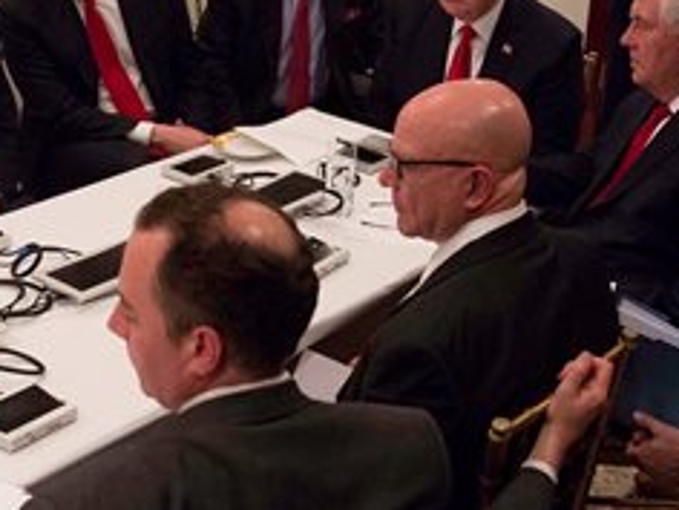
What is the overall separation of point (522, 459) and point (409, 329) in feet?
0.88

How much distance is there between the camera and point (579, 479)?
2.00 meters

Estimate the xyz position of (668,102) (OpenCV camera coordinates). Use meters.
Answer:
(0.74, -0.34, 2.77)

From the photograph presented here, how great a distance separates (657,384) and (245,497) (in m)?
1.19

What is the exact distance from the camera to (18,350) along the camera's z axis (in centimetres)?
209

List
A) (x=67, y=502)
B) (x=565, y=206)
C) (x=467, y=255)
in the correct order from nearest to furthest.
1. (x=67, y=502)
2. (x=467, y=255)
3. (x=565, y=206)

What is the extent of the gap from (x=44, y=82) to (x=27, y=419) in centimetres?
185

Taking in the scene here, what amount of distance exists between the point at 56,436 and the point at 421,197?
2.20 feet

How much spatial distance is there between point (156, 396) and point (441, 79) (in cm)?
206

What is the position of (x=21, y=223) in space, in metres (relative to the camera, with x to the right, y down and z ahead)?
(-0.64, -0.07, 2.57)

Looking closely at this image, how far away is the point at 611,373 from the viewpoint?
1.89 meters

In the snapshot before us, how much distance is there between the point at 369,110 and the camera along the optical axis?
3.54m

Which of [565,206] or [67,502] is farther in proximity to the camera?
[565,206]

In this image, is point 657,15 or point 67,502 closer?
point 67,502

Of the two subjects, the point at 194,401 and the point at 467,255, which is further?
the point at 467,255

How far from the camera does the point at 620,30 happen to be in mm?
5101

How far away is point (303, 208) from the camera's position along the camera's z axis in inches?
106

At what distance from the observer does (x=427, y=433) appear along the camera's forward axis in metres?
1.50

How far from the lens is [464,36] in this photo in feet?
10.8

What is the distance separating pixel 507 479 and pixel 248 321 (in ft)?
2.01

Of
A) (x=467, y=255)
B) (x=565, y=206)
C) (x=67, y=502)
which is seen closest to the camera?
(x=67, y=502)

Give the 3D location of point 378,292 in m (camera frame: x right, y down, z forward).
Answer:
(0.08, 0.07, 2.42)

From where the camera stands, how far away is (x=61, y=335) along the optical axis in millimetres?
2142
